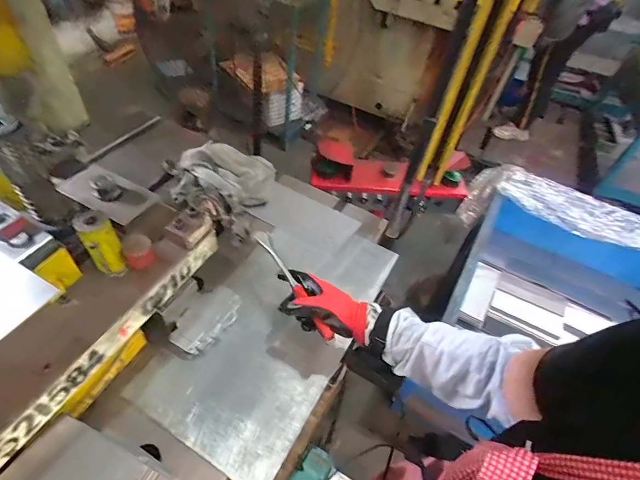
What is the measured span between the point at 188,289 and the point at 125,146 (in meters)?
0.56

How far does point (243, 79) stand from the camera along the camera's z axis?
2623 millimetres

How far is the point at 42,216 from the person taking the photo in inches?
21.21

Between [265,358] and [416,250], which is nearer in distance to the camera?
[265,358]

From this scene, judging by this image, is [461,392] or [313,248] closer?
[461,392]

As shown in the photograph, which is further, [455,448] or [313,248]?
[313,248]

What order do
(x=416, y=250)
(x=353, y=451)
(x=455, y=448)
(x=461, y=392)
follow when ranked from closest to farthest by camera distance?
(x=461, y=392), (x=455, y=448), (x=353, y=451), (x=416, y=250)

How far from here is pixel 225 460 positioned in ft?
1.74

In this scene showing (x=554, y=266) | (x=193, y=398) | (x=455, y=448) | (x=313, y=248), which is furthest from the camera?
(x=554, y=266)

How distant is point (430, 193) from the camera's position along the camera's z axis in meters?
1.36

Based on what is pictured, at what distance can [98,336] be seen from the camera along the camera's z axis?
506mm

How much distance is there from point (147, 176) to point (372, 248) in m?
0.61

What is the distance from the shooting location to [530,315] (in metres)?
1.50

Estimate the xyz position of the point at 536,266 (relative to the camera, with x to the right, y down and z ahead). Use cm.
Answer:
(93.8, 11.5, 162.3)

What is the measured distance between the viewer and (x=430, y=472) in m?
0.50

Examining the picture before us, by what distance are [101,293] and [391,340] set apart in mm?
419

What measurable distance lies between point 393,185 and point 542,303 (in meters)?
0.82

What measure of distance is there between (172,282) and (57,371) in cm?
18.2

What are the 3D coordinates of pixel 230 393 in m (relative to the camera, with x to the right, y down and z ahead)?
(-0.141, 0.240, 0.588)

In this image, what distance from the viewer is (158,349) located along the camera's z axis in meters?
0.62

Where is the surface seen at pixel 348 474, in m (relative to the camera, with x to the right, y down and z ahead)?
(0.095, 0.787, 1.257)

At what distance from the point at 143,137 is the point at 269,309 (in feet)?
2.25

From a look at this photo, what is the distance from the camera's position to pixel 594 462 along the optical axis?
203 millimetres
